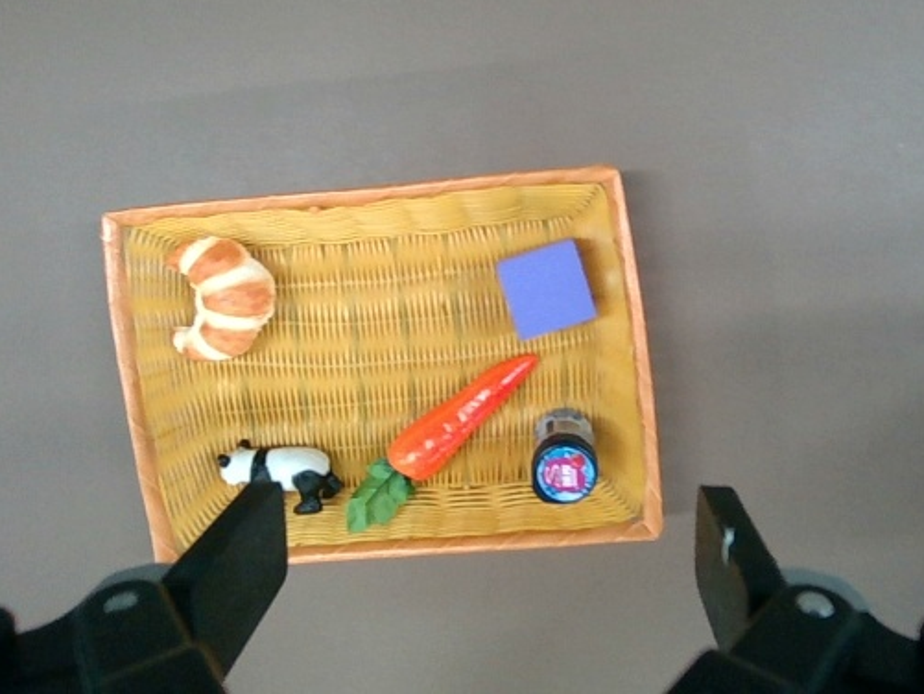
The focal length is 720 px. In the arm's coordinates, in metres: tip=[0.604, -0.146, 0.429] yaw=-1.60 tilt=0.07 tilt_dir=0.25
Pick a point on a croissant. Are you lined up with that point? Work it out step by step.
Croissant: pixel (231, 283)
Where the gripper would land: (532, 333)
Gap right in the picture: about -0.232 m
Gap up in the picture: about 0.040 m
Picture right, in the arm's axes = (cos(yaw), sin(yaw)) = (cos(-1.60), sin(-1.60)) = (-0.029, -1.000)
Picture up, in the arm's axes = (-sin(yaw), cos(yaw)) = (1.000, -0.029)
Move = gap right * picture right + gap up * picture up = -0.232 * (-0.029, -1.000) + 0.040 * (1.000, -0.029) = (0.047, 0.231) m
New position = tip + move = (0.604, -0.146) + (0.047, 0.231) = (0.651, 0.085) m
Length of the move = sqrt(0.047^2 + 0.231^2) = 0.236 m
Lined up (within 0.02 m)? 0.236 >= 0.02, so no
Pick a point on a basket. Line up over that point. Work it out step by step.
Basket: pixel (391, 314)
Where the gripper would land: (532, 333)
Gap right in the picture: about -0.118 m
Gap up in the picture: about 0.010 m
Picture right, in the arm's axes = (cos(yaw), sin(yaw)) = (cos(-1.60), sin(-1.60)) = (-0.029, -1.000)
Picture up, in the arm's axes = (-sin(yaw), cos(yaw)) = (1.000, -0.029)
Move = gap right * picture right + gap up * picture up = -0.118 * (-0.029, -1.000) + 0.010 * (1.000, -0.029) = (0.013, 0.118) m
New position = tip + move = (0.604, -0.146) + (0.013, 0.118) = (0.617, -0.028) m
Length of the move = sqrt(0.013^2 + 0.118^2) = 0.119 m
Already lined up (within 0.02 m)? 0.119 >= 0.02, so no
